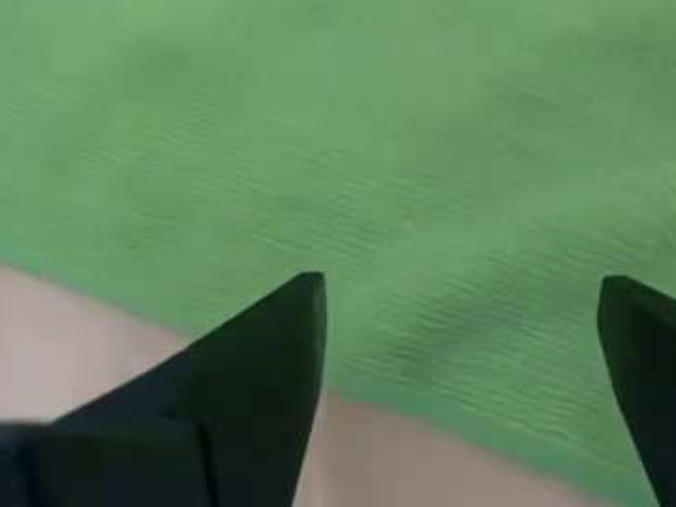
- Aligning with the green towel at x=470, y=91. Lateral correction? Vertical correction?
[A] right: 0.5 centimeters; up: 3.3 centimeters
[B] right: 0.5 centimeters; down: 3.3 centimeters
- A
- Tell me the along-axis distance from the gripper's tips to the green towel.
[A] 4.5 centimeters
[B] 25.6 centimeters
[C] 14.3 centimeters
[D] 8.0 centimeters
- A
